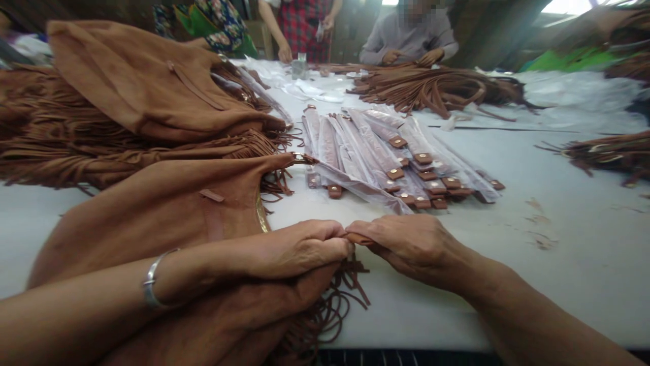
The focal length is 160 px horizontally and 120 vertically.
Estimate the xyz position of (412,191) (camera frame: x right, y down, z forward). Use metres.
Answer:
(0.158, 0.019, 0.268)

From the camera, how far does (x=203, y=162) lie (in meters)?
0.23

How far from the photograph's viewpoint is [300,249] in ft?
0.44

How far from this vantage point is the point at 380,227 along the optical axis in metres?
0.15

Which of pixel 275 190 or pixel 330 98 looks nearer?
pixel 275 190

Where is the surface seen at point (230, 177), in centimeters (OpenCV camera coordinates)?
(-13.4, -1.1, 24.7)

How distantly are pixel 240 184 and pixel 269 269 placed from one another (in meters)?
0.17

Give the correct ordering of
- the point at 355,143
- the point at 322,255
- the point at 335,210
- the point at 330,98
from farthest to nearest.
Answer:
1. the point at 330,98
2. the point at 355,143
3. the point at 335,210
4. the point at 322,255

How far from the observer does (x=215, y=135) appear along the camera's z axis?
0.28 meters

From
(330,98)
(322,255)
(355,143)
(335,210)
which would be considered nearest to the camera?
(322,255)

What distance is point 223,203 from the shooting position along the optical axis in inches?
9.44

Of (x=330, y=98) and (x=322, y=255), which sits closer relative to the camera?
(x=322, y=255)

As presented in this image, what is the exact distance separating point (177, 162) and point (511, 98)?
1.24m

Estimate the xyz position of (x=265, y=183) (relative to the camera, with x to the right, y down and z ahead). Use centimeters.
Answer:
(-10.1, 0.0, 31.0)

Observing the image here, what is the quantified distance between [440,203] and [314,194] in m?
0.21

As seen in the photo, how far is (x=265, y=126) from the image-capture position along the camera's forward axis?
0.39m

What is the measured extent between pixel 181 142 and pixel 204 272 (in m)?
0.27

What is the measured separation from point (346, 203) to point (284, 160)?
0.15 meters

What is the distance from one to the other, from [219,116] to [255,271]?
0.33 metres

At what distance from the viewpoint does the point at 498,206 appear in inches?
11.93

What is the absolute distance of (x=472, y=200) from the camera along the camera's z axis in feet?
1.03

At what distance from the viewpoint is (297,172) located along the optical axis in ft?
1.12
